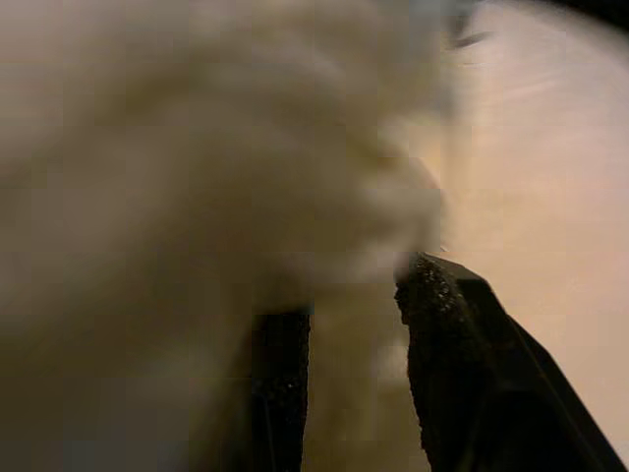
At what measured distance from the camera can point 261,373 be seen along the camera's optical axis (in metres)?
0.07

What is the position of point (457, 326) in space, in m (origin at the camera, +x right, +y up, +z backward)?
(0.026, -0.017, -0.071)

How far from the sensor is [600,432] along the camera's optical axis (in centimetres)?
5.9

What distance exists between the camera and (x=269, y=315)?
0.253ft

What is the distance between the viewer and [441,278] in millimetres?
80

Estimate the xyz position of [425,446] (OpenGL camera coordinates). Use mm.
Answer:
(23, -44, -81)

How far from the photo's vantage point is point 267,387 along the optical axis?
66 millimetres

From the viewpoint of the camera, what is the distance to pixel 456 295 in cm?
7.4

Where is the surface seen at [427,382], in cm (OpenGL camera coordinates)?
(2.3, -3.1, -8.2)

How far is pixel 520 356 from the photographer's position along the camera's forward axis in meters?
0.06

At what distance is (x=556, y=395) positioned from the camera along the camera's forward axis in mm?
61

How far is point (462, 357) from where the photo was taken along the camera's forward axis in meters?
0.07
